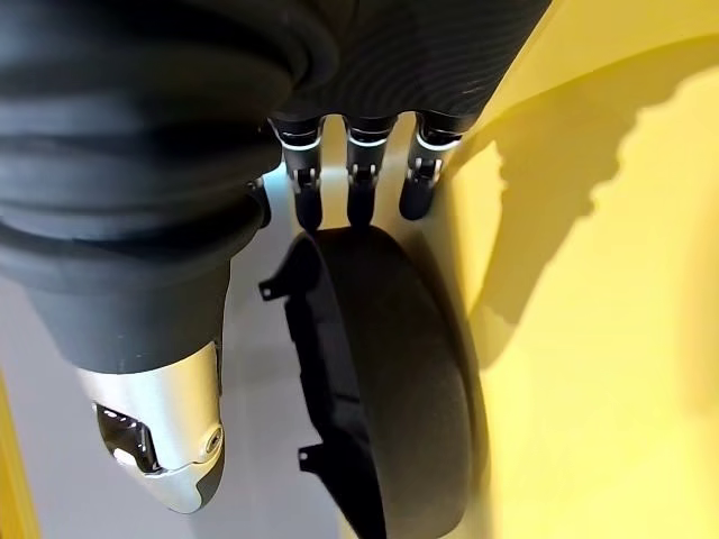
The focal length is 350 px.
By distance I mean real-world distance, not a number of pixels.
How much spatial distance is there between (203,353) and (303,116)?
6.0 centimetres

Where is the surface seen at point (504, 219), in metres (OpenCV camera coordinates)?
(0.059, -0.024, 0.130)

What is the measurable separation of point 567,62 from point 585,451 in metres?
0.128

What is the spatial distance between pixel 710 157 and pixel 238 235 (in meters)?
0.111

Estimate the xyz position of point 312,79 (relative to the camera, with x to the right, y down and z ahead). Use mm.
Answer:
(-5, -35, 61)

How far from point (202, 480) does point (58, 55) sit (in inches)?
4.06

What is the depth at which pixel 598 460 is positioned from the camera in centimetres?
12.4

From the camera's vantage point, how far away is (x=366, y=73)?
0.071 meters

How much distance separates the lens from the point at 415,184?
0.136 m

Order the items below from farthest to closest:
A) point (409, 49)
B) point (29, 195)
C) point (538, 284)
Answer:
1. point (538, 284)
2. point (409, 49)
3. point (29, 195)

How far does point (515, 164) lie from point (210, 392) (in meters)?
0.118

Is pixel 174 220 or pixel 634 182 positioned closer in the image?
pixel 174 220

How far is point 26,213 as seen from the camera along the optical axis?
4.8 centimetres

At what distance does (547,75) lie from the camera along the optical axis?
4.27 inches

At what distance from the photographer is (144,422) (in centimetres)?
8.0

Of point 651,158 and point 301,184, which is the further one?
point 301,184

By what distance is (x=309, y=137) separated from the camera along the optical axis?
0.134m

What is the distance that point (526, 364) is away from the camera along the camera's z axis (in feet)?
0.441

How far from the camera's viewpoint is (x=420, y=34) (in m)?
0.062

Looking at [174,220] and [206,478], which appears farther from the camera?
[206,478]

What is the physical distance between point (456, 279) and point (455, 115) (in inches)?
2.66

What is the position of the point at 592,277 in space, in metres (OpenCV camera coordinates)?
(0.085, -0.003, 0.121)

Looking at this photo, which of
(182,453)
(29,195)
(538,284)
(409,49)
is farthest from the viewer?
(538,284)
